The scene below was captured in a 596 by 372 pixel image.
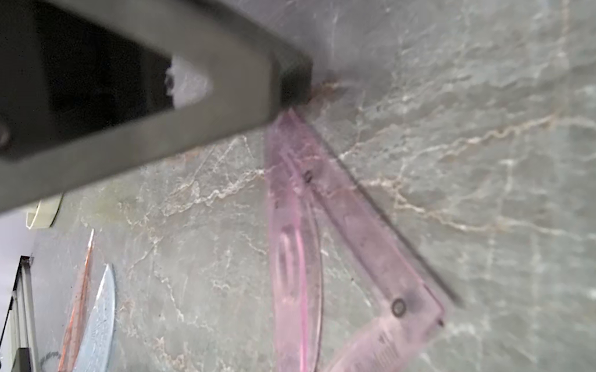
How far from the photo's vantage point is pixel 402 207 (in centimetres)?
10.0

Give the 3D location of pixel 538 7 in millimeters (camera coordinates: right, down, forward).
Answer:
(52, -36, 85)

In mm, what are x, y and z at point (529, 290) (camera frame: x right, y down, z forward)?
(45, 19, 72)

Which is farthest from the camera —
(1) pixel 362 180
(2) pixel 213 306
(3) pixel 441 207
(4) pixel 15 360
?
(4) pixel 15 360

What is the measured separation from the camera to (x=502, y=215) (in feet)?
0.262

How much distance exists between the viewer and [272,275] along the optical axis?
0.134 metres

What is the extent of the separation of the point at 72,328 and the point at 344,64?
0.308m

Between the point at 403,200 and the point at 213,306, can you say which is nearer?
the point at 403,200

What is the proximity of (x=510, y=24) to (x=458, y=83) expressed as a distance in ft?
0.050

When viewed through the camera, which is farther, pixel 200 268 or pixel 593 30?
pixel 200 268

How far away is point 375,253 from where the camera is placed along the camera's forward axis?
0.336 feet

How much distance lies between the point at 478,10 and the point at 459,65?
0.042 feet

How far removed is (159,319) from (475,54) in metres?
0.178

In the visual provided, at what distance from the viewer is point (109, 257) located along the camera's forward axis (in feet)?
0.938

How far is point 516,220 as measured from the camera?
3.06 inches

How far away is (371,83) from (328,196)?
0.034 m

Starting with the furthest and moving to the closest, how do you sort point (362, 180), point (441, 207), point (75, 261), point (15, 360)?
point (15, 360), point (75, 261), point (362, 180), point (441, 207)

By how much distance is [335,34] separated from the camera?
13.7cm

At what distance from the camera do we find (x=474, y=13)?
97 millimetres

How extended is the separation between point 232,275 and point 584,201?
118mm

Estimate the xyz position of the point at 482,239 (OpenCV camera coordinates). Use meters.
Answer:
(0.040, 0.011, 0.082)

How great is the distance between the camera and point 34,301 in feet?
1.633

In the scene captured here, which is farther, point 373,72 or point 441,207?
point 373,72
